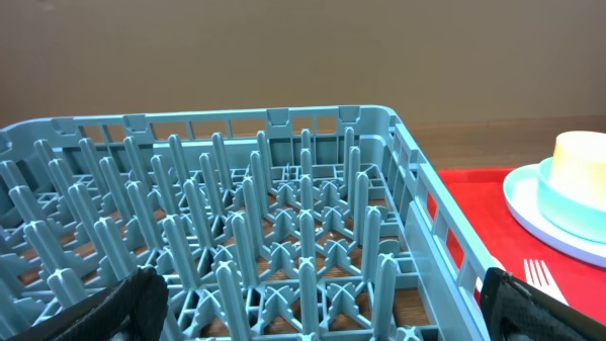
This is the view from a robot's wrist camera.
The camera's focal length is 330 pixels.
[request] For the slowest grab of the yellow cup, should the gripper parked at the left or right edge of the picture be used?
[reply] Left.
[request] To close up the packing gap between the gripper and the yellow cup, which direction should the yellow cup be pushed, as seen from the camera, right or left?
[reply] Left.
